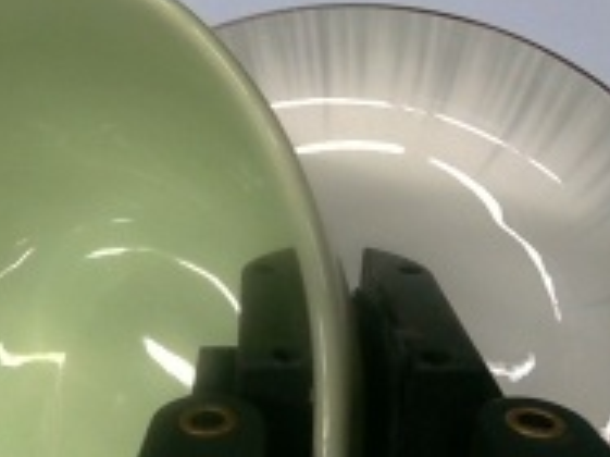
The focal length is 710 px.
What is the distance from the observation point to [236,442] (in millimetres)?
68

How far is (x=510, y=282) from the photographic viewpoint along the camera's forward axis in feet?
0.613

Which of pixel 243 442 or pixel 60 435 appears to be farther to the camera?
pixel 60 435

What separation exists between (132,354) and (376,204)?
7.9 cm

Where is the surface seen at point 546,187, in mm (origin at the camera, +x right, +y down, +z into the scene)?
(62, -10, 190)

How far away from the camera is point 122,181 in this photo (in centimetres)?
16.6

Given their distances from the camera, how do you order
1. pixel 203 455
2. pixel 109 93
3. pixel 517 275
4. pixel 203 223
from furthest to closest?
pixel 517 275 → pixel 203 223 → pixel 109 93 → pixel 203 455

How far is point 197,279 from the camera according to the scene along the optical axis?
0.169 meters

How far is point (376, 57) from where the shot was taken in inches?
8.10

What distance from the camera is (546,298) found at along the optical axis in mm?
183

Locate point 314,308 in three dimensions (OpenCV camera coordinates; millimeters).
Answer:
(1, 9, 82)

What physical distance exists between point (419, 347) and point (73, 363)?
119 mm

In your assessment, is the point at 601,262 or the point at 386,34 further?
the point at 386,34

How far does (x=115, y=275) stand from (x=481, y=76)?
0.361 ft

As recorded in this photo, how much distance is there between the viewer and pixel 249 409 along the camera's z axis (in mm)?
73

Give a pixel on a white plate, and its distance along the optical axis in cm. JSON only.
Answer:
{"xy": [549, 213], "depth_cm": 18.9}

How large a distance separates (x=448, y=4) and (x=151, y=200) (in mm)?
129

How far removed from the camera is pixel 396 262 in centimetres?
10.3
